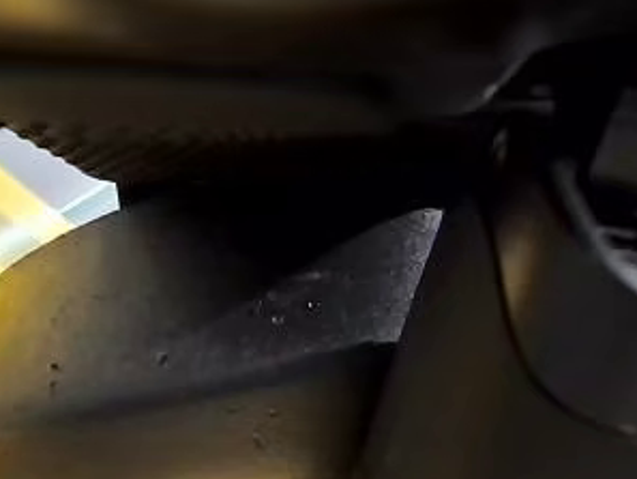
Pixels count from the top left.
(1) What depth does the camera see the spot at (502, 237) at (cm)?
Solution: ~5.4 centimeters.
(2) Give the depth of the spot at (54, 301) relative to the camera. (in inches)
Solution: ~3.7 inches.
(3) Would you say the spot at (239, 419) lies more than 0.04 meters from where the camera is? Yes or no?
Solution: Yes.
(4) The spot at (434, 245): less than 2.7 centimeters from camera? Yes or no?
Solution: No.
